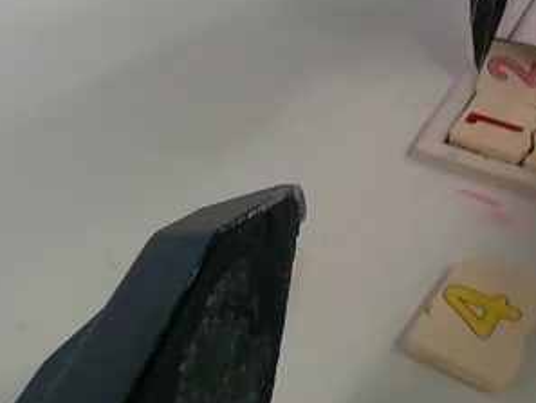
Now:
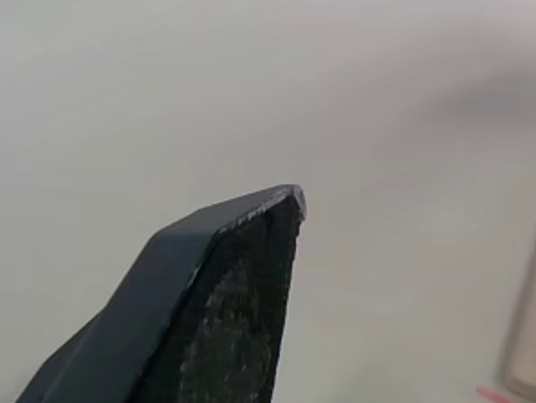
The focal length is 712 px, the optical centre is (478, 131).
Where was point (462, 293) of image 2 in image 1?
[391, 104]
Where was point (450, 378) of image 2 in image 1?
[374, 155]
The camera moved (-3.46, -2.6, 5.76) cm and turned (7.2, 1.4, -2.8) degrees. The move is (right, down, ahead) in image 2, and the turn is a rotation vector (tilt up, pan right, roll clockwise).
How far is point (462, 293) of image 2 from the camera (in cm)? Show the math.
Same point in image 1: (391, 104)
Lens distortion: small
With the camera's turn undone = (391, 104) rotated by (-7.2, -1.4, 2.8) degrees = (372, 189)
Parallax in y = 189 - 293 = -104 px
Pixels from centre = 189 - 131 = 58 px
Depth = (focal length * move down - pixels from centre * move ahead) / parallax = (712 * (-2.6) - 58 * 5.76) / (-104) = (-1851.2 - 334.08) / (-104) = -2185.28 / (-104) = 21.0 cm
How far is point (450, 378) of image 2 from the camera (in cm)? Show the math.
Same point in image 1: (374, 155)
Lens distortion: small
With the camera's turn undone = (374, 155) rotated by (-7.2, -1.4, 2.8) degrees = (352, 240)
Parallax in y = 240 - 378 = -138 px
Pixels from centre = 240 - 131 = 109 px
Depth = (focal length * move down - pixels from centre * move ahead) / parallax = (712 * (-2.6) - 109 * 5.76) / (-138) = (-1851.2 - 627.84) / (-138) = -2479.04 / (-138) = 18.0 cm
